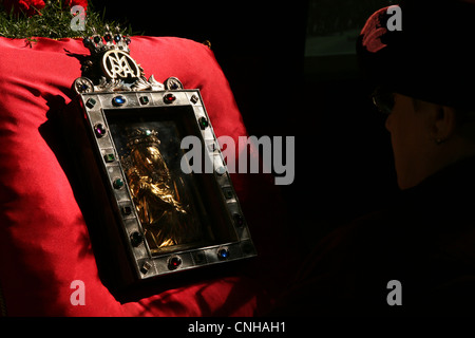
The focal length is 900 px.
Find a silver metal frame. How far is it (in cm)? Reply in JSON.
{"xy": [125, 198], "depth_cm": 119.1}
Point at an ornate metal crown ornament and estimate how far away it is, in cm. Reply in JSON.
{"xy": [115, 68], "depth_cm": 126.9}
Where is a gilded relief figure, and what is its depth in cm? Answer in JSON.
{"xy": [156, 193], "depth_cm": 124.1}
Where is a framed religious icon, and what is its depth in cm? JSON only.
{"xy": [151, 169], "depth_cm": 125.2}
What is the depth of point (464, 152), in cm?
97.3
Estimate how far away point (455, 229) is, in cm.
92.5
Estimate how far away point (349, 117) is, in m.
1.836
